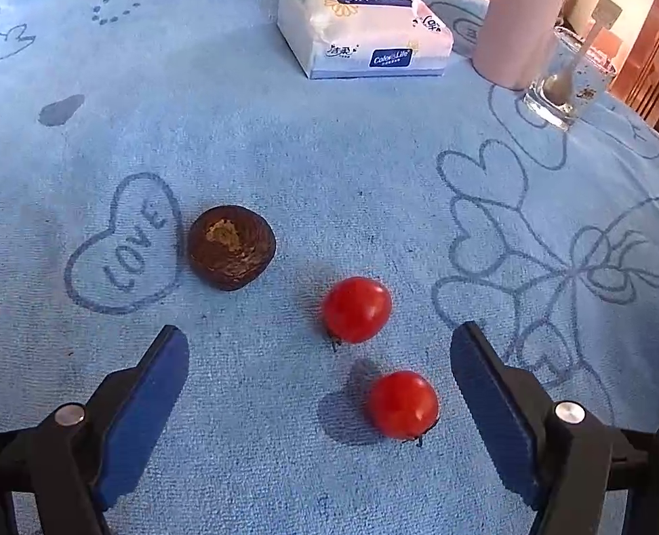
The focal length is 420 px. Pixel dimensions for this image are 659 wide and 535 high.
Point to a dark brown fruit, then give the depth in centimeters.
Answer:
(230, 247), 17.1 centimeters

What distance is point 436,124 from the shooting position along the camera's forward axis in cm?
27.4

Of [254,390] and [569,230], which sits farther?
[569,230]

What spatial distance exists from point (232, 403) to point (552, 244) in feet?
0.668

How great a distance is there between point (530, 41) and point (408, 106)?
0.468 ft

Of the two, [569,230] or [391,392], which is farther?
[569,230]

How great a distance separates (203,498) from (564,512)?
125mm

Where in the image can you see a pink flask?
(527,2)

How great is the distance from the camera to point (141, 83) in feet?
0.794

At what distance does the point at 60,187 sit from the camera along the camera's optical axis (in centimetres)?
18.8

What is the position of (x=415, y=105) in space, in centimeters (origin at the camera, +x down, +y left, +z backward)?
(-11.7, -6.3, -28.3)

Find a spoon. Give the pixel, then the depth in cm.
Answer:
(568, 87), 30.2 cm

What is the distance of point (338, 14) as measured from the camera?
257 millimetres

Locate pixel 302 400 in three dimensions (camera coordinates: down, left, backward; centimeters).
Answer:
(5.4, 1.0, -16.3)

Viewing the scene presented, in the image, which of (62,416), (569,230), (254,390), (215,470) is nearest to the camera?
(62,416)

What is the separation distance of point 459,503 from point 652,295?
0.671 feet

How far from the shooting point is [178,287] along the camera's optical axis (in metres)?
0.177

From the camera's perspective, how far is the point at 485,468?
6.13 inches

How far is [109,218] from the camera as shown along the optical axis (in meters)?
0.186

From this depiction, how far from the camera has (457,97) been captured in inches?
11.89

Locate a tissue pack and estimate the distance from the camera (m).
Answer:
[365,39], 0.264 m
